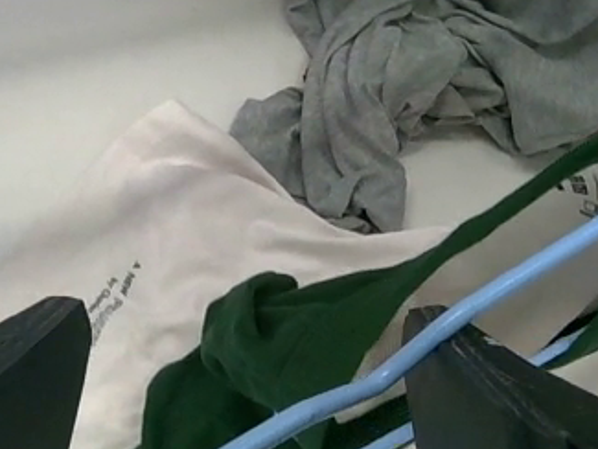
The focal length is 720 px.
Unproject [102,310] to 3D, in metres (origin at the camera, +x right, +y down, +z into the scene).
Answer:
(-0.127, 0.055, 0.458)

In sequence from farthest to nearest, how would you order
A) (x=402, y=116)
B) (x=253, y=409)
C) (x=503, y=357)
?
1. (x=402, y=116)
2. (x=253, y=409)
3. (x=503, y=357)

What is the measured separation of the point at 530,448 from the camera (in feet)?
0.266

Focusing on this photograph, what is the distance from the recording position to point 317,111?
0.556 m

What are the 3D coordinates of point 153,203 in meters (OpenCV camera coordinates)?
(-0.103, -0.015, 0.507)

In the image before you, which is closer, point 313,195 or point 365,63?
point 313,195

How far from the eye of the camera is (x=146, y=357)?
1.477 ft

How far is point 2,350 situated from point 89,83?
1.537ft

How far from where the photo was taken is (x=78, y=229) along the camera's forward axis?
0.482 meters

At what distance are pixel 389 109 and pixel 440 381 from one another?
0.452 meters

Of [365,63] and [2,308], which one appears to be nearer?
[2,308]

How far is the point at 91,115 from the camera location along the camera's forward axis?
530 mm

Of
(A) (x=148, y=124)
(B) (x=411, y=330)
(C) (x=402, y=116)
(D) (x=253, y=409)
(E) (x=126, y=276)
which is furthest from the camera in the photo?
(C) (x=402, y=116)

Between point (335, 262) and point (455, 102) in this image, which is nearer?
point (335, 262)

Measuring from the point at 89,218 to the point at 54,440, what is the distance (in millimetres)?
379

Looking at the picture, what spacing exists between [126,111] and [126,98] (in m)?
0.012

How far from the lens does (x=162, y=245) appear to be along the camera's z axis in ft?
1.616

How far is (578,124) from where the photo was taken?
1.887 feet

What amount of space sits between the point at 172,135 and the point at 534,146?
293 mm

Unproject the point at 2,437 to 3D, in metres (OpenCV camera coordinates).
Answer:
(-0.043, 0.031, 0.102)

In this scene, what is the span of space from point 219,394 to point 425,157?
0.282 meters

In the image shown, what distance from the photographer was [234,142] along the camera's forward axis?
0.529m

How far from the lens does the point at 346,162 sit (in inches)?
20.77
